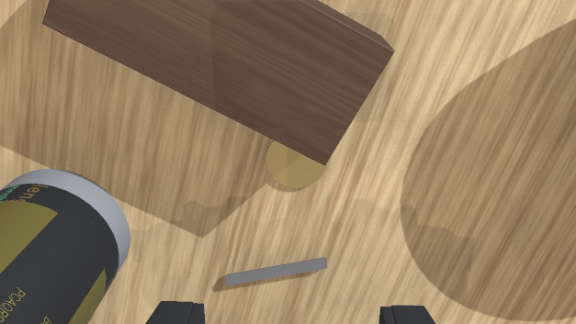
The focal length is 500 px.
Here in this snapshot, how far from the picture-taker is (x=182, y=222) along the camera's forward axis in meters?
0.221

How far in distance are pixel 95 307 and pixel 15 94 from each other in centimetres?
9.1

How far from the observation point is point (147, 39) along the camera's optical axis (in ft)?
0.518

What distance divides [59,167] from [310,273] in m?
0.120

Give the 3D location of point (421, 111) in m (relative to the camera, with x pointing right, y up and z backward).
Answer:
(0.053, 0.020, -0.197)

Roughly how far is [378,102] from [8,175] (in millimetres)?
161

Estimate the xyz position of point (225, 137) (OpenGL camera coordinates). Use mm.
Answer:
(-26, 10, -205)

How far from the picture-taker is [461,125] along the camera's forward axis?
0.652ft

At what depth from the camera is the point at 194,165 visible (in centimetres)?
21.0

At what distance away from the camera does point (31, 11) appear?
188 millimetres

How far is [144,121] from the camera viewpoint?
20.3 centimetres

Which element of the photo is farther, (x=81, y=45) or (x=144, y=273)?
(x=144, y=273)

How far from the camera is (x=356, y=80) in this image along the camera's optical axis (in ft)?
0.526

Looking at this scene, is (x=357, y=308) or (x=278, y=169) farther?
(x=357, y=308)

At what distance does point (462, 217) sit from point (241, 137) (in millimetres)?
101

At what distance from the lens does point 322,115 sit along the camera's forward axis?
16.5 centimetres

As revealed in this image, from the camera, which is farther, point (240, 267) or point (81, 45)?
point (240, 267)
